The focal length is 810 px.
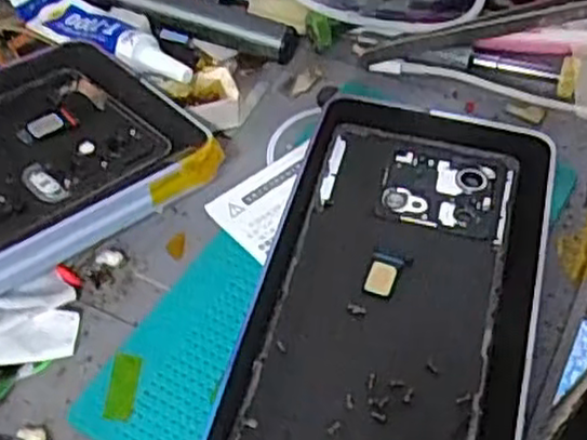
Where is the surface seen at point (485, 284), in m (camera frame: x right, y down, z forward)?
(0.069, 0.024, 0.295)

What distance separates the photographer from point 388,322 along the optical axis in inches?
11.27

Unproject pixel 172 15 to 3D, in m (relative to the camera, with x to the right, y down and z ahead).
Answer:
(-0.057, -0.096, 0.384)

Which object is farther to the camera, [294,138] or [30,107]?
[294,138]

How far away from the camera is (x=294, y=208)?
32.1cm

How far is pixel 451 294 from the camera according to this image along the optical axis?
29.3 centimetres

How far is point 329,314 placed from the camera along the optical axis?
287 millimetres

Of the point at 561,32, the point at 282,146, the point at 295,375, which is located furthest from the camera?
the point at 561,32

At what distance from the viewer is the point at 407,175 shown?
329 millimetres

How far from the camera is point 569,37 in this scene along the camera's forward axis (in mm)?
394

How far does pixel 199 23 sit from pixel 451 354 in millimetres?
198

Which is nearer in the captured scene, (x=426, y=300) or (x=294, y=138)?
(x=426, y=300)

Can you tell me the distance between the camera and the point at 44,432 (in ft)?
0.877

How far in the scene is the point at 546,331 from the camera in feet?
0.997

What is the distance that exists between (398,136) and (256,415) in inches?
5.40

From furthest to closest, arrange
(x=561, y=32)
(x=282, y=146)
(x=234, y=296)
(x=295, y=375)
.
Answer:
(x=561, y=32)
(x=282, y=146)
(x=234, y=296)
(x=295, y=375)

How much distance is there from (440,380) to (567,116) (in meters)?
0.155

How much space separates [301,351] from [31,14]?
0.211m

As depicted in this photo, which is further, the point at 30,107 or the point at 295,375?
the point at 30,107

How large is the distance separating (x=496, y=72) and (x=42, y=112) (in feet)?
0.665

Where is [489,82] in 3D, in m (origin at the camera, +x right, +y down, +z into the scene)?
(0.088, -0.062, 0.377)

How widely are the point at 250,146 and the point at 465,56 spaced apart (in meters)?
0.109

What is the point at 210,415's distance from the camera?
0.891 ft
